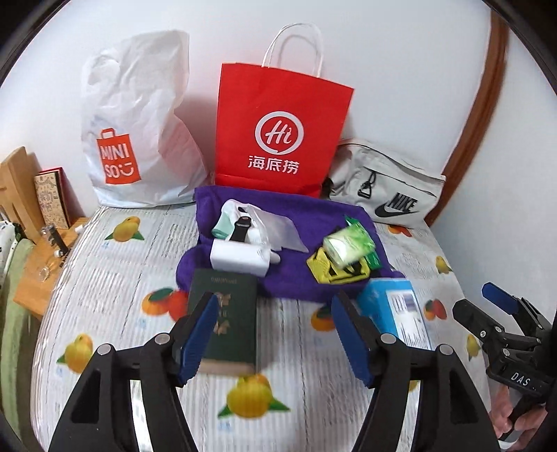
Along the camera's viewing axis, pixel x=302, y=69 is 34.7cm out.
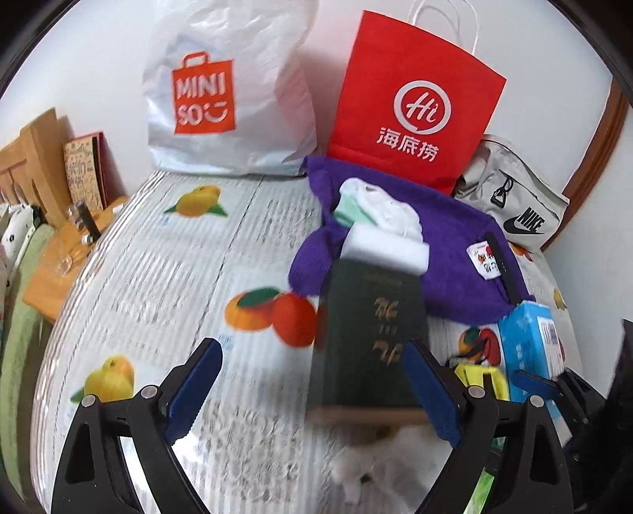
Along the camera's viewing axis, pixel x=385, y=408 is 12.5cm out.
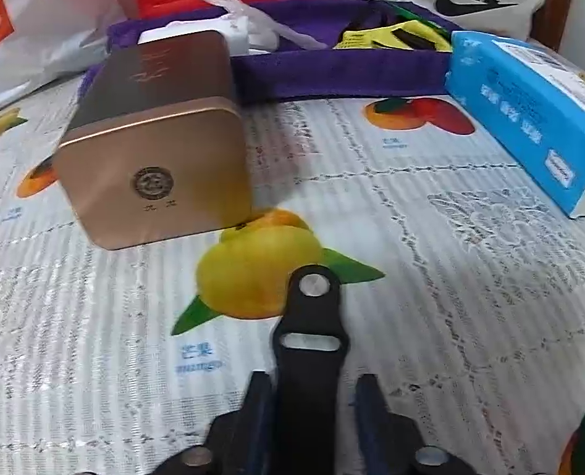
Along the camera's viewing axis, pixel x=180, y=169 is 15.1cm out.
